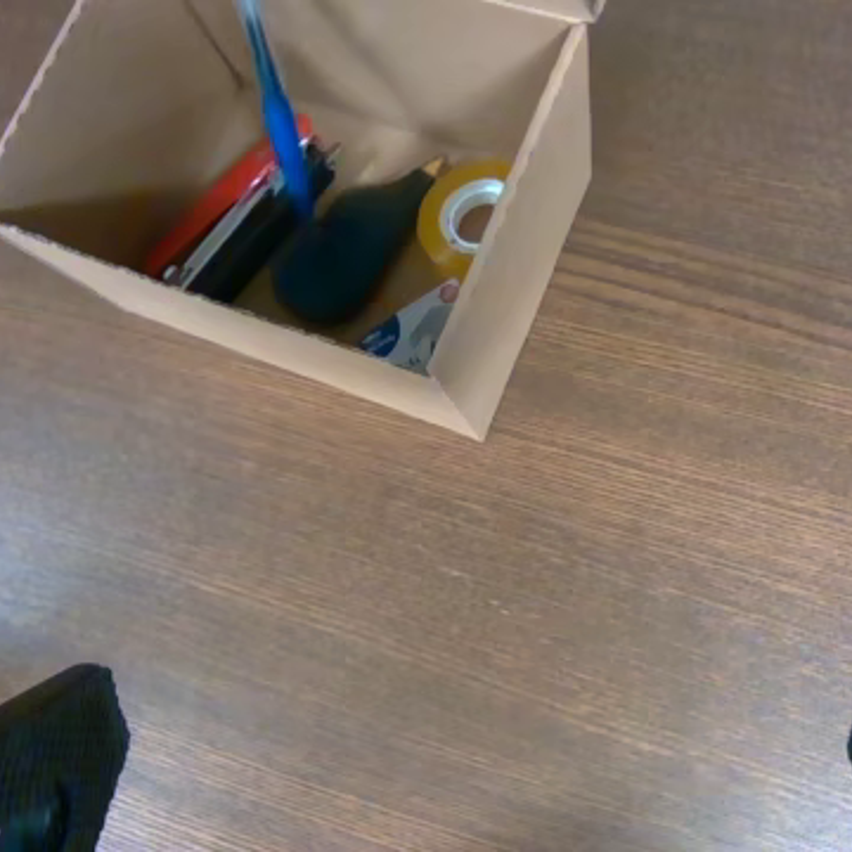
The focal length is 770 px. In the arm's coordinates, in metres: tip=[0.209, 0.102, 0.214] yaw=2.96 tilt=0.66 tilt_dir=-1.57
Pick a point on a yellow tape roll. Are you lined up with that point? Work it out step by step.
Yellow tape roll: at (467, 190)
Going straight down, the gripper lands at: (568, 631)
Offset right in the image ≈ -0.041 m
Offset up in the image ≈ 0.189 m
Image right, in the arm's axes = (cos(yaw), sin(yaw)) = (cos(2.96), sin(2.96)) = (-0.984, 0.181)
Image up, in the arm's axes = (-sin(yaw), cos(yaw)) = (-0.181, -0.984)
Move = offset right × image right + offset up × image up = -0.041 × (-0.984, 0.181) + 0.189 × (-0.181, -0.984) = (0.006, -0.193) m
Target = tip + move = (0.209, 0.102) + (0.006, -0.193) = (0.215, -0.091) m
Distance to move = √(0.006² + (-0.193)²) = 0.193 m
Lined up (within 0.02 m)? 0.193 ≥ 0.02, so no
